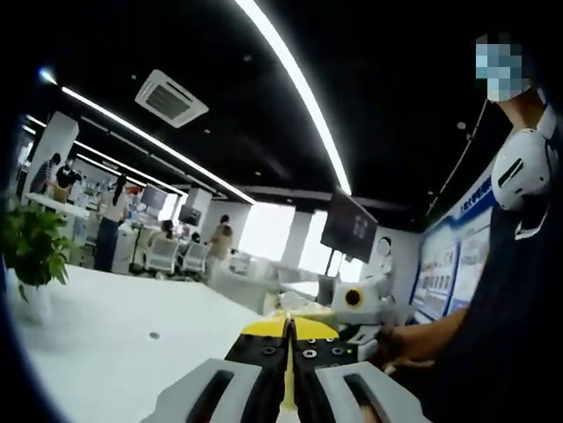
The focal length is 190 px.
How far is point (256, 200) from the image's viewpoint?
5.851 metres

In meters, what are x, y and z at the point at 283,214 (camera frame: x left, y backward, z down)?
(0.227, -5.591, -0.507)

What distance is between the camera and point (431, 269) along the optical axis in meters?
2.689

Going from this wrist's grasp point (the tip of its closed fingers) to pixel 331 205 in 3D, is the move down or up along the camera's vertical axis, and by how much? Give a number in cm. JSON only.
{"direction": "up", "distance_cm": 19.0}

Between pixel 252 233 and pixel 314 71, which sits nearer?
pixel 314 71

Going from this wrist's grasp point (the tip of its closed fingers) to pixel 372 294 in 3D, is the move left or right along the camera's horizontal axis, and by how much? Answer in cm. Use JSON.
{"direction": "right", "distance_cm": 11.0}

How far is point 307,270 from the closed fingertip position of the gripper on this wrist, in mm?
4627

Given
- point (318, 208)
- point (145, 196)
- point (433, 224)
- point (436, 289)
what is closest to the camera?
point (436, 289)

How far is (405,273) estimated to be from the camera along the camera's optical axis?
3800 mm

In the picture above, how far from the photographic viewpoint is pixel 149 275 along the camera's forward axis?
7.632ft

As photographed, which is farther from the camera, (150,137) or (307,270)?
(307,270)

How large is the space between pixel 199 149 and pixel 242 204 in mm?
3256

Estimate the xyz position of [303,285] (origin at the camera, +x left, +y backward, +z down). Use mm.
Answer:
(-200, -2868, 845)

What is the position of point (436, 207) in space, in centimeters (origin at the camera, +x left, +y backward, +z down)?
(-291.5, -287.9, -48.2)

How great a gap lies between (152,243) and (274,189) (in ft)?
10.747

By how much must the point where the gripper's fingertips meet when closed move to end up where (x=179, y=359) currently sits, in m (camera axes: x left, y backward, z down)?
(0.328, -0.256, 0.329)

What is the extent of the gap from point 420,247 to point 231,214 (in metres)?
5.884

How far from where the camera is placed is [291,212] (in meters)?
5.515

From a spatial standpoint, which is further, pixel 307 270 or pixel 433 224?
pixel 307 270

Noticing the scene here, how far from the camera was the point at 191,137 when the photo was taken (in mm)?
2594

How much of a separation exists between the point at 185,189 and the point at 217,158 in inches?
141.36

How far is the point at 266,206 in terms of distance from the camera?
587.4cm

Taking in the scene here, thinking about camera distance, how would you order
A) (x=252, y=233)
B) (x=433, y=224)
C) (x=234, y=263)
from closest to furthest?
1. (x=433, y=224)
2. (x=234, y=263)
3. (x=252, y=233)

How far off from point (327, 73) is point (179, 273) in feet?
11.645

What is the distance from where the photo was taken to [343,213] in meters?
1.064

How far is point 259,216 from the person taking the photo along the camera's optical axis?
19.212 feet

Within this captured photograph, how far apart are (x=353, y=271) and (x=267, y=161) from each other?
3.196 m
